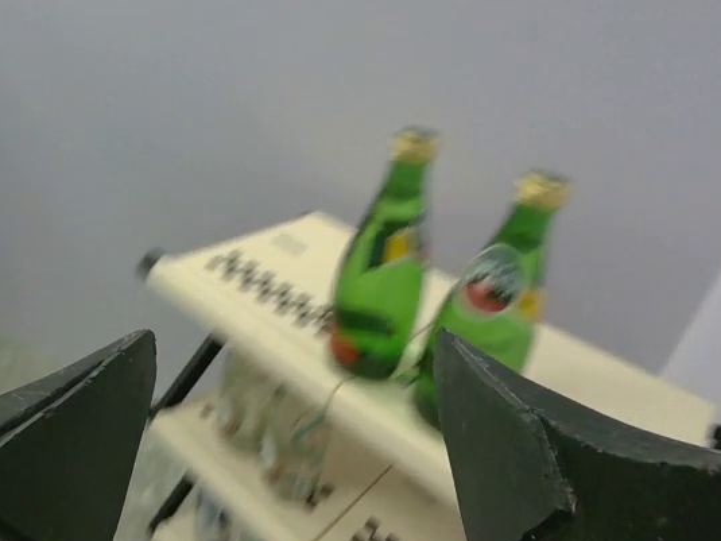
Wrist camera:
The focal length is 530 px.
Seen from the camera, the bottle near [379, 275] lies at a depth of 0.358 m.
In this image, the bottle near [379, 275] sits on the gripper's right.
